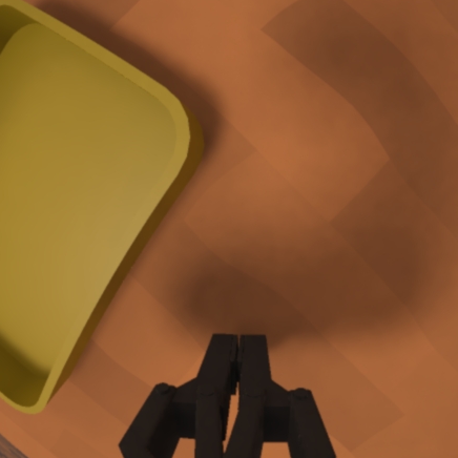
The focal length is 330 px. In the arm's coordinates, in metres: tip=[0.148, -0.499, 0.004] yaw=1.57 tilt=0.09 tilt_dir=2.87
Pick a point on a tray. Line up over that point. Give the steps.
Tray: at (35, 195)
Where the gripper would land: (240, 339)
Gap right in the image ≈ -0.098 m
Gap up in the image ≈ 0.070 m
Image right, in the arm's axes = (cos(yaw), sin(yaw)) = (cos(1.57), sin(1.57)) = (0.001, 1.000)
Image up, in the arm's axes = (-sin(yaw), cos(yaw)) = (-1.000, 0.001)
Move = gap right · image right + gap up · image up = -0.098 · (0.001, 1.000) + 0.070 · (-1.000, 0.001) = (-0.070, -0.098) m
Goal = tip + move = (0.148, -0.499) + (-0.070, -0.098) = (0.078, -0.597) m
Distance to move = √((-0.070)² + (-0.098)²) = 0.120 m
Lined up to begin with (within 0.02 m)? 0.120 ≥ 0.02, so no
